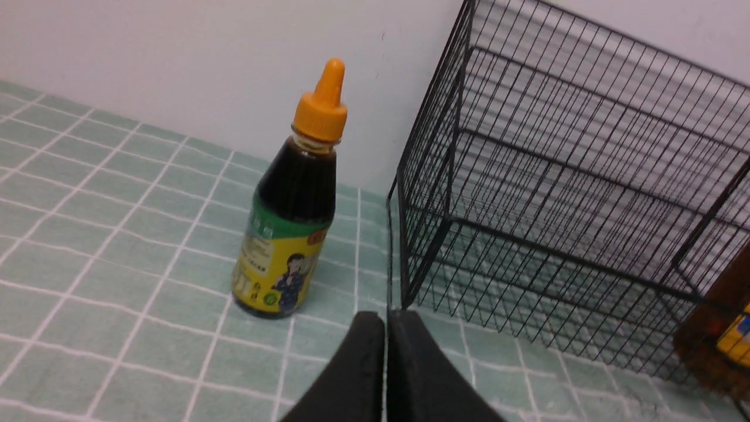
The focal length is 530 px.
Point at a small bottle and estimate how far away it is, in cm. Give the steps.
Location: (295, 191)
Edges: (257, 315), (341, 61)
Size in pixels = sqrt((341 - 257)^2 + (315 - 61)^2) = 268 px
Physical size: about 18.6 cm
Distance from the camera = focal length * physical size / size in pixels = 530 * 18.6 / 268 = 36.8 cm
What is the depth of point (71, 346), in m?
0.309
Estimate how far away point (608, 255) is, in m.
0.661
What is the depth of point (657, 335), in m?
0.571
